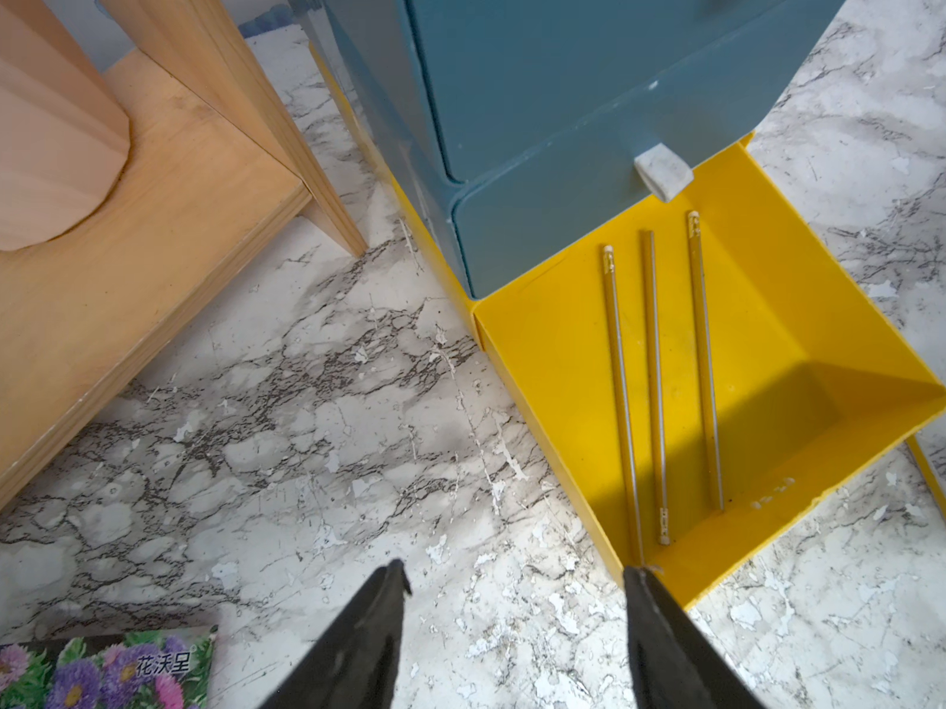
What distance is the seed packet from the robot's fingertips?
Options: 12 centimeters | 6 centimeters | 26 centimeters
26 centimeters
